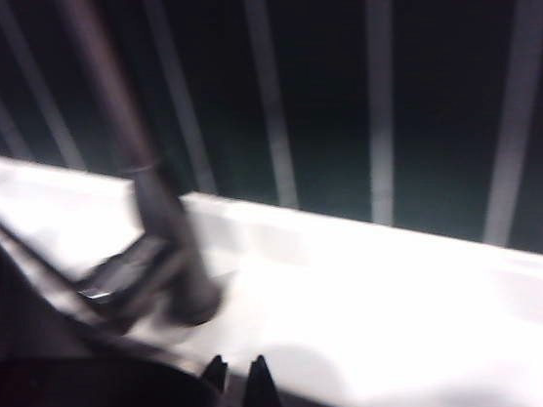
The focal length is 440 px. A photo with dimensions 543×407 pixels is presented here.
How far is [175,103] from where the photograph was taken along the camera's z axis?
1.143 ft

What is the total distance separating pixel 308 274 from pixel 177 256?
0.416 ft

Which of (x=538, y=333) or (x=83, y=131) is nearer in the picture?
(x=538, y=333)

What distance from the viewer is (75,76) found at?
380mm

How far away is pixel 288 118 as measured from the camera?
12.23 inches

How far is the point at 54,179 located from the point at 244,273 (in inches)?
9.54

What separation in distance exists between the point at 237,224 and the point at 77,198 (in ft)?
0.658

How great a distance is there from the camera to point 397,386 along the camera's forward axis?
0.967 ft

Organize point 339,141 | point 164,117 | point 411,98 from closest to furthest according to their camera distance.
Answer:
1. point 411,98
2. point 339,141
3. point 164,117

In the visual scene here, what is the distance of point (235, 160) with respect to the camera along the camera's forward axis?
0.357m

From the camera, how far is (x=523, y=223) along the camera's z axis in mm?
280

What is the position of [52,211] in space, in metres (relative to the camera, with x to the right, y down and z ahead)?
(-0.249, 0.009, 0.514)

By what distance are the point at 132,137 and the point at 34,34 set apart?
0.595 feet

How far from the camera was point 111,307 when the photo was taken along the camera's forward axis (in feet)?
0.892

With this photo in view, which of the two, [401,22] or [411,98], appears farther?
[411,98]

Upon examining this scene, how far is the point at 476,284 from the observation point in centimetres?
32.0

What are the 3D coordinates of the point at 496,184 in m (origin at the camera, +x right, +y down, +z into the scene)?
(0.139, -0.011, 0.272)

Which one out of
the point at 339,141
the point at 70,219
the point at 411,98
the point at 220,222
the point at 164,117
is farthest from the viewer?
the point at 70,219

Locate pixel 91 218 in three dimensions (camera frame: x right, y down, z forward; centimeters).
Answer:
(-19.4, 1.6, 48.8)

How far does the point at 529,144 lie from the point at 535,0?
78mm

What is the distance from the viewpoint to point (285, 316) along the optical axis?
35.5 centimetres

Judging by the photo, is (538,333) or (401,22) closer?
(401,22)

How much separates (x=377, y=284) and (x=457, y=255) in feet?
0.244
